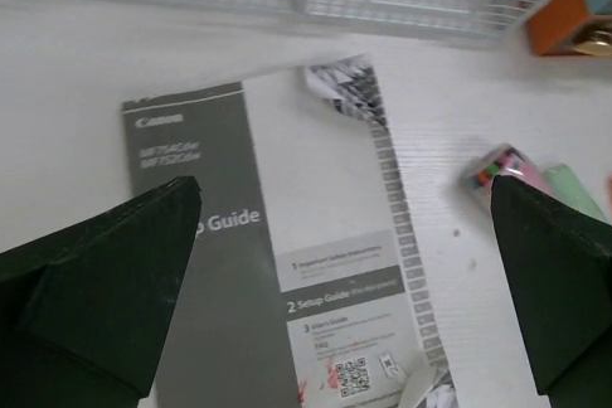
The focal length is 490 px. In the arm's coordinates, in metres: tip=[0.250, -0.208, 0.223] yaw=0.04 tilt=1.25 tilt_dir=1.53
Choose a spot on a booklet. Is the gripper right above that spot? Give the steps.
Booklet: at (270, 239)
Going straight down, the gripper lands at: (281, 258)
Offset right in the image ≈ -0.008 m
Offset up in the image ≈ 0.013 m
Image right, in the arm's axes = (cos(yaw), sin(yaw)) = (cos(0.04), sin(0.04)) = (0.999, 0.040)
Image up, in the arm's axes = (-sin(yaw), cos(yaw)) = (-0.040, 0.999)
Move = offset right * image right + offset up * image up = -0.008 * (0.999, 0.040) + 0.013 * (-0.040, 0.999) = (-0.009, 0.013) m
Goal = tip + move = (0.250, -0.208) + (-0.009, 0.013) = (0.241, -0.195) m
Length of the move = sqrt((-0.009)^2 + 0.013^2) = 0.016 m
Lined up (within 0.02 m)? 0.016 < 0.02, so yes
